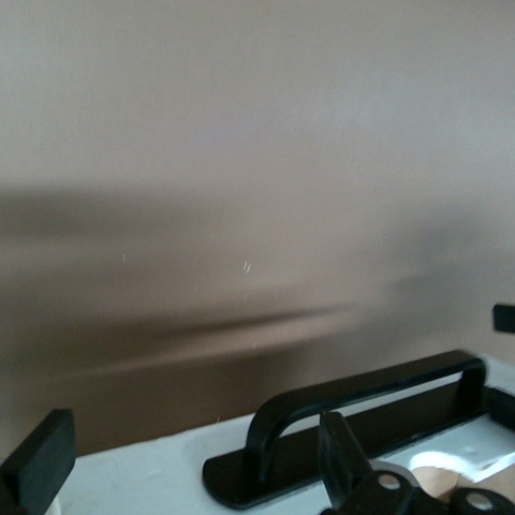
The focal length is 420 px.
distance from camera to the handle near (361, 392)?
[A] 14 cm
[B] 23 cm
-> B
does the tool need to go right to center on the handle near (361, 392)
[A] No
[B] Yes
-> B
